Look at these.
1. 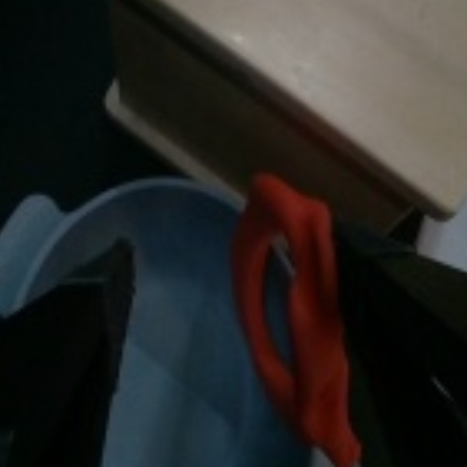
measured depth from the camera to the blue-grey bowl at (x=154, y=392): 24.1 centimeters.
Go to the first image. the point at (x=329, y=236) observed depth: 12.9 centimeters.
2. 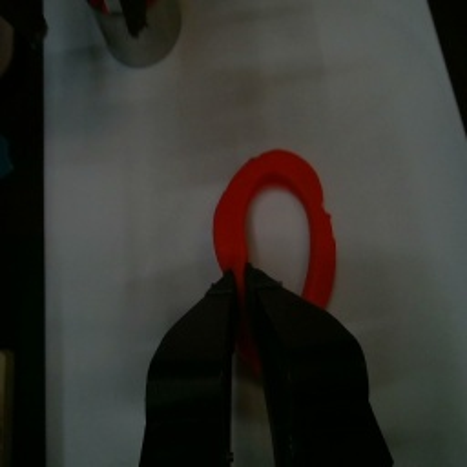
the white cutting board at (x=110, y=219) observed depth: 17.6 centimeters.
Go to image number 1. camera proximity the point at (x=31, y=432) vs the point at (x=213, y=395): The point at (x=31, y=432).
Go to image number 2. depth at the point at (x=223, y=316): 9.6 centimeters.
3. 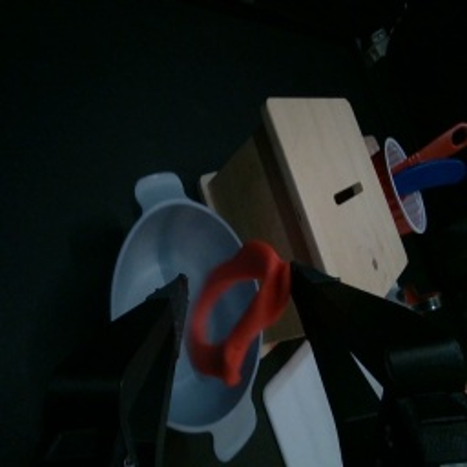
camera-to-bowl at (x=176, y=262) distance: 24.1 centimeters.
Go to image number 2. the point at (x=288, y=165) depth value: 16.4 centimeters.
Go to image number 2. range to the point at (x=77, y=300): 16.5 centimeters.
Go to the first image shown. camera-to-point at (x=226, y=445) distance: 23.5 centimeters.
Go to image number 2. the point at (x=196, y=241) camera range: 17.0 centimeters.
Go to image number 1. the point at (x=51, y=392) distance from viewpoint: 8.5 centimeters.
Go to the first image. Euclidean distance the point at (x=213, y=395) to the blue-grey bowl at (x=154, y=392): 2.7 centimeters.
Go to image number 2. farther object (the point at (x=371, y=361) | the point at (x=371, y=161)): The point at (x=371, y=161).
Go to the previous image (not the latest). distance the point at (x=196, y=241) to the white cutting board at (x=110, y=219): 5.5 centimeters.
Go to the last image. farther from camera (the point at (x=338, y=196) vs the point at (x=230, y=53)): The point at (x=230, y=53).
